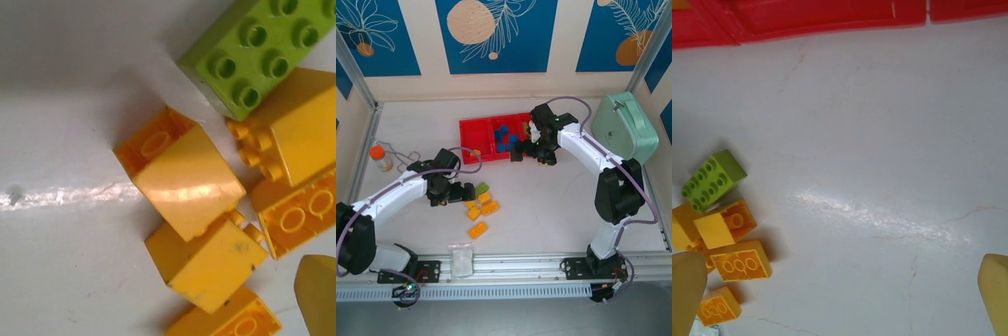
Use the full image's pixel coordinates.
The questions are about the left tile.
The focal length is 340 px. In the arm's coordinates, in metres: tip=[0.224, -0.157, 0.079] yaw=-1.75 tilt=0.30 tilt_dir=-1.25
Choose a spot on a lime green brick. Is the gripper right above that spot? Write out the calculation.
Lime green brick: at (267, 33)
Where the gripper would land: (89, 186)
Offset right in the image ≈ 0.065 m
Offset up in the image ≈ 0.065 m
Image right, in the arm's axes = (cos(yaw), sin(yaw)) = (cos(-1.75), sin(-1.75)) = (-0.178, -0.984)
Image up, in the arm's axes = (-sin(yaw), cos(yaw)) = (0.984, -0.178)
Move = offset right * image right + offset up * image up = 0.065 * (-0.178, -0.984) + 0.065 * (0.984, -0.178) = (0.052, -0.076) m
Goal = tip + move = (0.224, -0.157) + (0.052, -0.076) = (0.276, -0.233) m
Distance to move = sqrt(0.052^2 + (-0.076)^2) = 0.092 m
Lined up (within 0.02 m)? 0.092 >= 0.02, so no
